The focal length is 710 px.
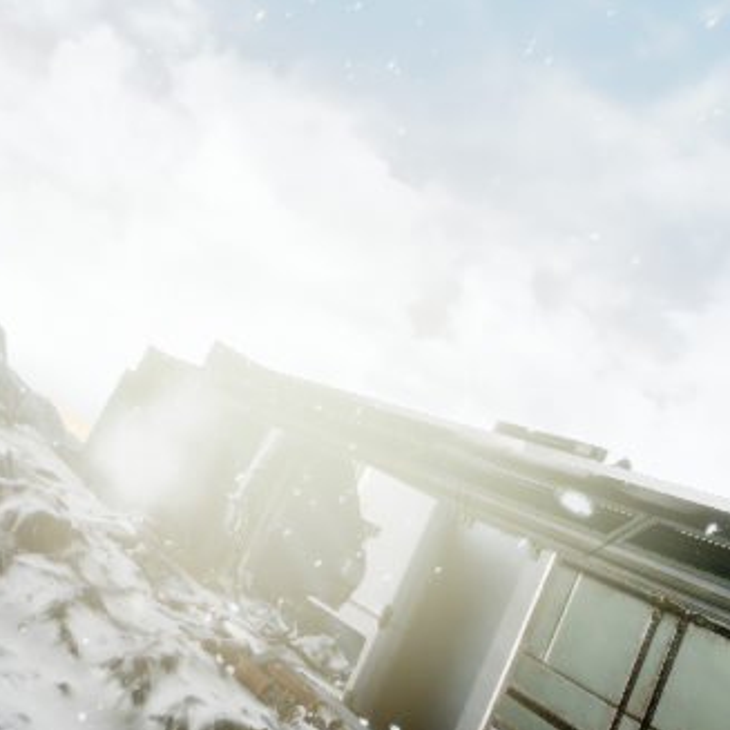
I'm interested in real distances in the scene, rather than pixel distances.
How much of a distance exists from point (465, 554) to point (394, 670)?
64.8 inches

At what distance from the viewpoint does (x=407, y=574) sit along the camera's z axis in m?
9.31

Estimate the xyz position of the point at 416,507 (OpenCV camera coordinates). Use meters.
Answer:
(0.55, 1.80, 9.51)

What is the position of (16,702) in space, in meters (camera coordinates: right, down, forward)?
(-2.95, 2.85, 5.77)

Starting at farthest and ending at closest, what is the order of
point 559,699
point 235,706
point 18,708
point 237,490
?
point 237,490
point 559,699
point 235,706
point 18,708

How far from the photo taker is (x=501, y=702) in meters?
8.09

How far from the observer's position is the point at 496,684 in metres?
8.21

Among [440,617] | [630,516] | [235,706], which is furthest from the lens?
[630,516]

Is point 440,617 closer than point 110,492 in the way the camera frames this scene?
Yes

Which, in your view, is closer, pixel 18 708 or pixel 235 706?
pixel 18 708

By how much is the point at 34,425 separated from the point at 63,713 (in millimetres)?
17638

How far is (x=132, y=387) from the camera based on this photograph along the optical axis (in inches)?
726

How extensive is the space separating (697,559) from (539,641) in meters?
5.90

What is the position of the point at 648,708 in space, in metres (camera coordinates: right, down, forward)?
(2.36, 2.98, 7.04)

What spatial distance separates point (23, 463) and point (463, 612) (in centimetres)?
981

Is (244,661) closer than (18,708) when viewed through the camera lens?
No

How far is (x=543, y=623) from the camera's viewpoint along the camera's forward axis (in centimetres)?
801

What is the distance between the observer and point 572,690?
24.7ft

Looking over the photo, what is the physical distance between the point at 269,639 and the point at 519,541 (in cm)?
376

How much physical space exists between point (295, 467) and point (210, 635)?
4.14 meters

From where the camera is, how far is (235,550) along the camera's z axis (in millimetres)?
11329

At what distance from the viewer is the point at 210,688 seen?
22.5 feet

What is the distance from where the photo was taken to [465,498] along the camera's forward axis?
978 centimetres
